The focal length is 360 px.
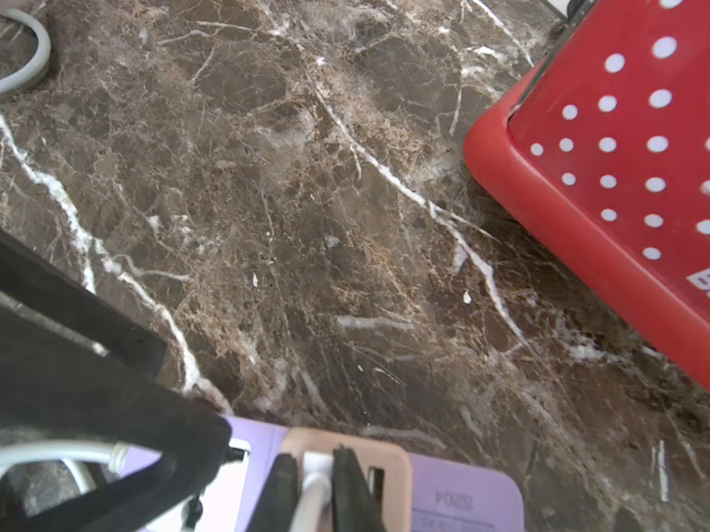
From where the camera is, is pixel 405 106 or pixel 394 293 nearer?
pixel 394 293

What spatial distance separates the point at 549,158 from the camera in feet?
0.637

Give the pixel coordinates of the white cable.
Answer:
(302, 525)

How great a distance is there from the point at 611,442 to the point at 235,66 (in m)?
0.313

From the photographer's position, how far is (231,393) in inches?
6.95

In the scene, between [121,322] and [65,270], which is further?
[65,270]

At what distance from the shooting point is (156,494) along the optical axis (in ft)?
0.242

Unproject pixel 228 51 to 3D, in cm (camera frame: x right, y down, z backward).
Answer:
(-9.5, -14.8, -25.8)

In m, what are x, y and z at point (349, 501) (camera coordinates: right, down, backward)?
(-0.002, 0.045, -0.074)

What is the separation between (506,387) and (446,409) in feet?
0.116

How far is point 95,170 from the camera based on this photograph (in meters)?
0.207

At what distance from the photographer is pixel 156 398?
6.9 centimetres

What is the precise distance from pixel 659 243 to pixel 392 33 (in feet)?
0.729

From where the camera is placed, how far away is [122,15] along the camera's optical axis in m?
0.256

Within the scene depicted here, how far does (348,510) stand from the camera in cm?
7.2

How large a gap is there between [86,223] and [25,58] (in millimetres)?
141

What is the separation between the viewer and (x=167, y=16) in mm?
262

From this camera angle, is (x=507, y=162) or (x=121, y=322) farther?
(x=507, y=162)
